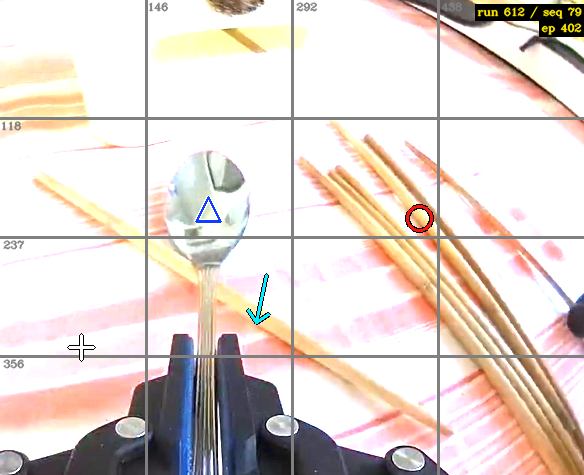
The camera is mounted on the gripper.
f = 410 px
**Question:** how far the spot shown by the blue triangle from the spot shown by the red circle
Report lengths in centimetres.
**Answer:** ~11.5 centimeters.

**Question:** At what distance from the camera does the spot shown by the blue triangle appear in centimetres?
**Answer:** ~16.1 centimeters.

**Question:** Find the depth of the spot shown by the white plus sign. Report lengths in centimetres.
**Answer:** ~13.5 centimeters.

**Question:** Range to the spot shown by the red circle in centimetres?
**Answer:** ~21.3 centimeters.

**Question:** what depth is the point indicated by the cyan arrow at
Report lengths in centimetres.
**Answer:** ~15.8 centimeters.

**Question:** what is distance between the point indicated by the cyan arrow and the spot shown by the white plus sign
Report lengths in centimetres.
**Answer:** ~6.9 centimeters.

